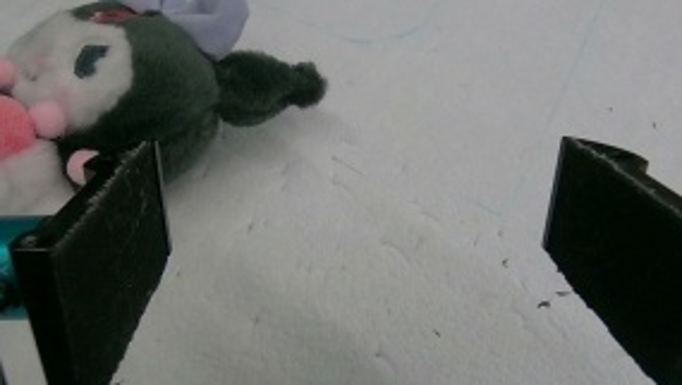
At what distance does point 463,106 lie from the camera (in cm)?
22.3

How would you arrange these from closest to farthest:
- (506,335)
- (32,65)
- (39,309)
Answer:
(39,309) → (32,65) → (506,335)

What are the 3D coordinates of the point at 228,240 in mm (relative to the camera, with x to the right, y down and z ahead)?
(-37, 16, 171)

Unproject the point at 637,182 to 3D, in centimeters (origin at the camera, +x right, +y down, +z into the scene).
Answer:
(4.8, -0.2, 8.7)

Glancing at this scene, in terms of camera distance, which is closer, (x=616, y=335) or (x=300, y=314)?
(x=616, y=335)

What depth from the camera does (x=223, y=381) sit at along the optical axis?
144mm

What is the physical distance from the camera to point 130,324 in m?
0.089

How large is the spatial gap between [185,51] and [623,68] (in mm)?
206

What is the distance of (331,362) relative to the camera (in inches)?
5.96

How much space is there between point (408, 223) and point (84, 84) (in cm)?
11.1

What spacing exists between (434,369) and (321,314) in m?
0.037

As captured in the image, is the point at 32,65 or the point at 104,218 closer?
the point at 104,218

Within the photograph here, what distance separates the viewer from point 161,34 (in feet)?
0.490

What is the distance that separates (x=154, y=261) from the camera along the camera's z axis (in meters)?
0.099

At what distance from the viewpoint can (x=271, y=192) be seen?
18.4 centimetres

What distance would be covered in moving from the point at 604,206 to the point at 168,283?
4.81 inches

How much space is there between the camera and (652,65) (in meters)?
0.256

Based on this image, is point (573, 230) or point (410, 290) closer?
point (573, 230)

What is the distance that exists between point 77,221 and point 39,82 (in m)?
0.085

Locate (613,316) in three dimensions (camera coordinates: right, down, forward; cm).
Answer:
(4.7, 2.2, 9.2)

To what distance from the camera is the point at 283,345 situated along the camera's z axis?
152mm

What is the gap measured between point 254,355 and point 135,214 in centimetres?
7.3

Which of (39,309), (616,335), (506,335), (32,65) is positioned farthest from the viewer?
(506,335)
